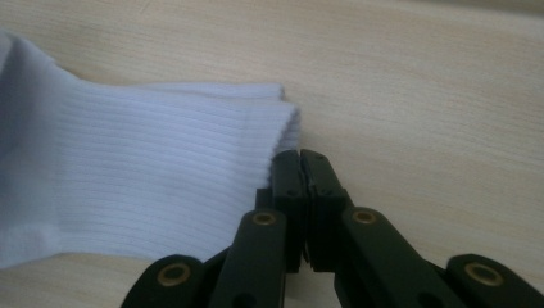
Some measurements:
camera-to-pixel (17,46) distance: 0.136 meters
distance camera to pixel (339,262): 0.071 meters
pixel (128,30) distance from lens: 0.134 meters
